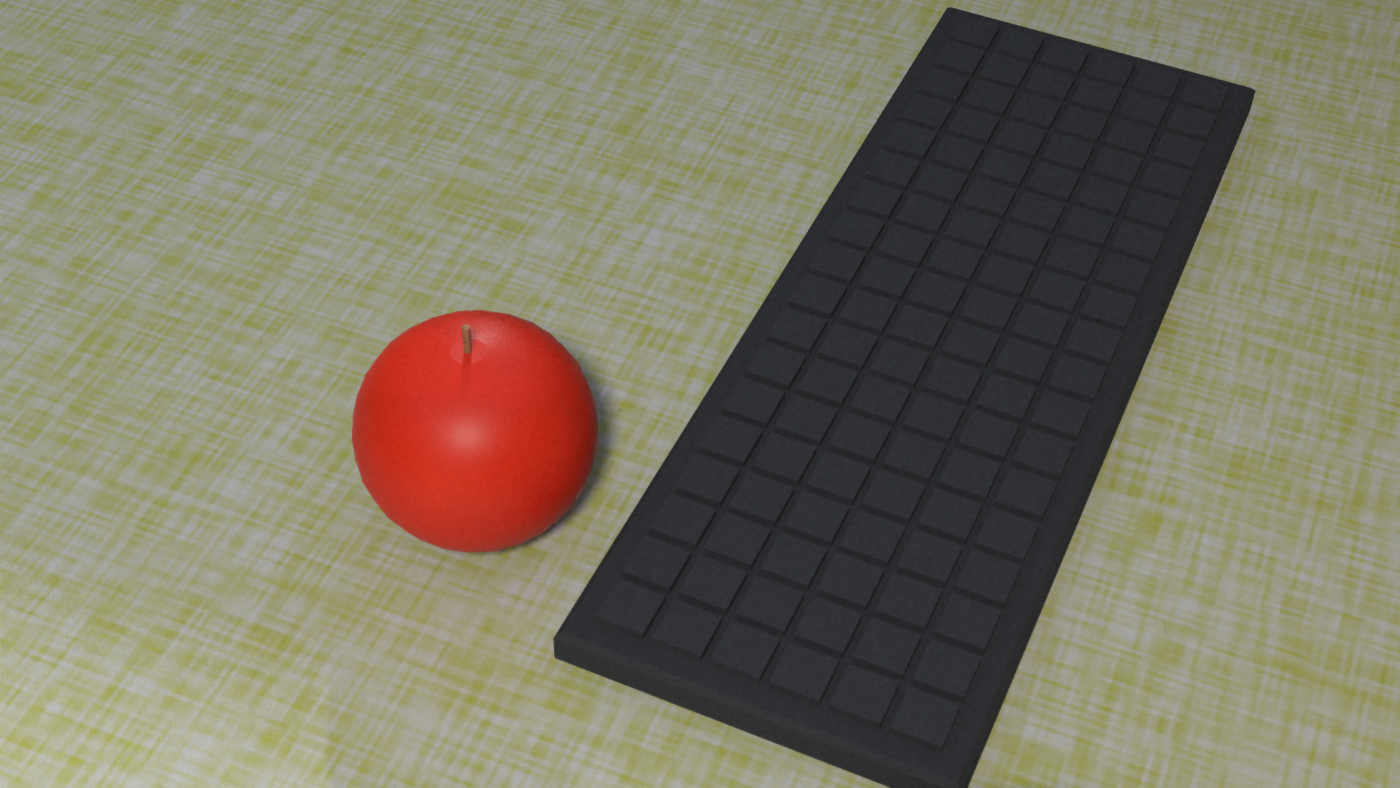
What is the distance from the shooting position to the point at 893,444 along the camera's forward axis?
0.646m

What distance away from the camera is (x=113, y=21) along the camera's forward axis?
32.55 inches

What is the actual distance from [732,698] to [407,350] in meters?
0.144

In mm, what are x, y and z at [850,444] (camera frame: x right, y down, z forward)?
(49, 17, 645)

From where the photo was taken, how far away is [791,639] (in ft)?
1.950

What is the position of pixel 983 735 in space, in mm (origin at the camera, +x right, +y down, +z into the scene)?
(82, 99, 573)

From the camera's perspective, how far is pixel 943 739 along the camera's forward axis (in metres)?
0.567

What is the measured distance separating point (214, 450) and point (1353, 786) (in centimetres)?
37.7

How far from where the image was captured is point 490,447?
585 mm

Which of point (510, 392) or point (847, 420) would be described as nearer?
point (510, 392)

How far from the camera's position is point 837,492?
631 millimetres

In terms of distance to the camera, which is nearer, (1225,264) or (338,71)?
(1225,264)

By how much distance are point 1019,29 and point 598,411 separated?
26.3cm

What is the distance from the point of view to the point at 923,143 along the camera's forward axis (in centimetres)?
75.3

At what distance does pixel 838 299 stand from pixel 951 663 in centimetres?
15.8

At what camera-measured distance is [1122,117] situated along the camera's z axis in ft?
2.518

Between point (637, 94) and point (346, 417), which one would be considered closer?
point (346, 417)

